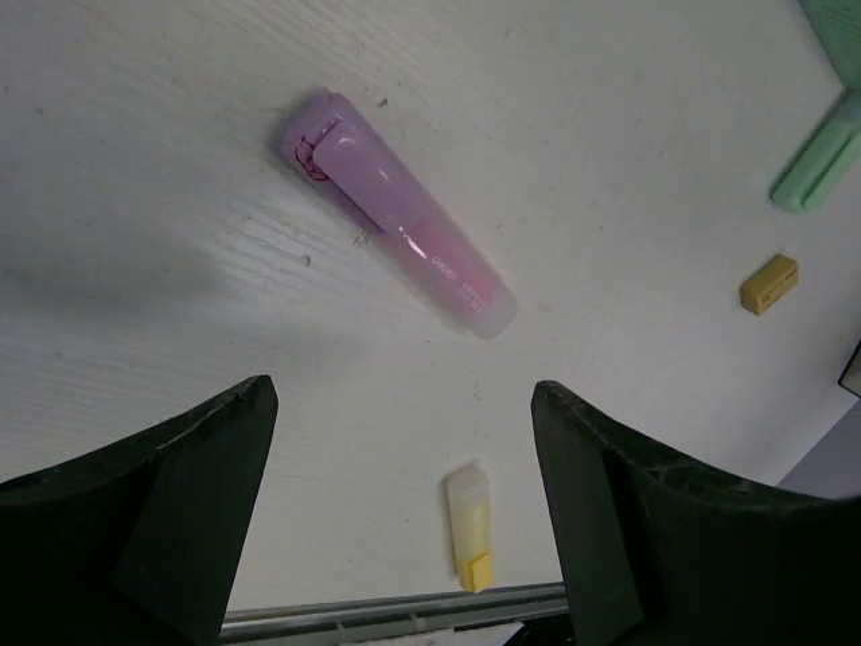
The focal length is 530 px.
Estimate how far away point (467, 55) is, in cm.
16.3
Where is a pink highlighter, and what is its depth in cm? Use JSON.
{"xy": [332, 147], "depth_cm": 14.3}
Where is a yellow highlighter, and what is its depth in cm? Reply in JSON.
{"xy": [467, 490], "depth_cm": 28.7}
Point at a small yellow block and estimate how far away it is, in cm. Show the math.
Pixel: (775, 279)
Edges: (758, 270), (780, 297)
Span in pixels = sqrt((780 - 758)^2 + (297 - 270)^2) = 35 px
Physical span ≈ 2.2 cm
Distance from the camera = focal length * physical span / span in pixels = 530 * 2.2 / 35 = 33.3 cm
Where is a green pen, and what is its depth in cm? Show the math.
Pixel: (832, 151)
Edges: (810, 141), (848, 171)
Span in pixels = sqrt((848 - 810)^2 + (171 - 141)^2) = 48 px
Physical span ≈ 2.5 cm
Distance from the camera = focal length * physical span / span in pixels = 530 * 2.5 / 48 = 27.6 cm
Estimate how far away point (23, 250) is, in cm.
13.8
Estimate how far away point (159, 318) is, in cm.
16.4
